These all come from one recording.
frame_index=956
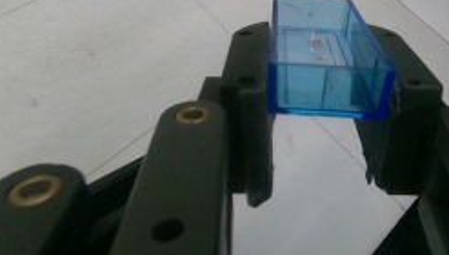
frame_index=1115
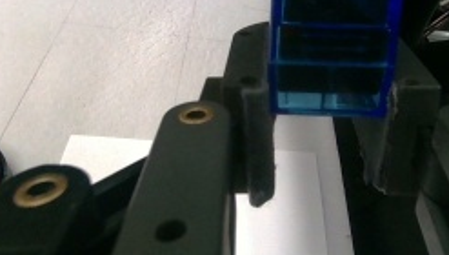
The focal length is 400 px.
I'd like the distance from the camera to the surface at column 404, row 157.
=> 8.7 cm.
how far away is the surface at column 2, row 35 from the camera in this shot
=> 29.6 cm.
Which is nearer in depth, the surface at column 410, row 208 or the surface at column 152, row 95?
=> The surface at column 410, row 208.
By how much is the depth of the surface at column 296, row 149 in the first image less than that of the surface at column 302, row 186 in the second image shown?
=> 4.9 cm.
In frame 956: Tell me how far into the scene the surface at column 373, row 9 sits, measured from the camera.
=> 22.3 cm.
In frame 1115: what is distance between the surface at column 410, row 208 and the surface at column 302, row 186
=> 6.6 cm.
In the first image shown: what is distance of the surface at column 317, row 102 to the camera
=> 9.0 cm.
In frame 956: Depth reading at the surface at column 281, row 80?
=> 8.8 cm.
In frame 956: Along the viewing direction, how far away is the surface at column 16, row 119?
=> 18.5 cm.
